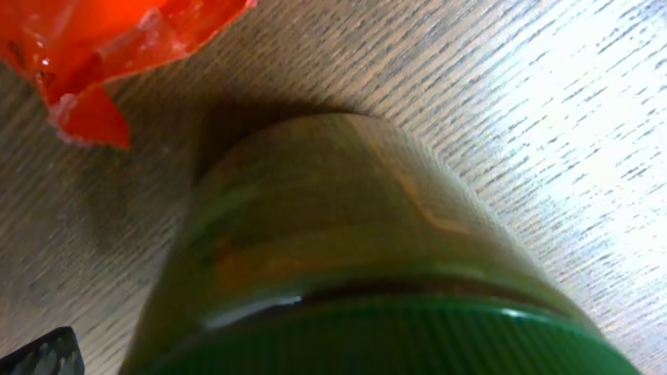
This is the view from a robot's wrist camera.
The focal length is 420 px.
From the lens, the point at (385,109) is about 0.09 m away.
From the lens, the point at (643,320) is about 0.13 m away.
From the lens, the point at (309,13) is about 0.08 m away.
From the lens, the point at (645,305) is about 0.13 m away.
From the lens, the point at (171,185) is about 0.10 m away.
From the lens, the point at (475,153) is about 0.10 m away.
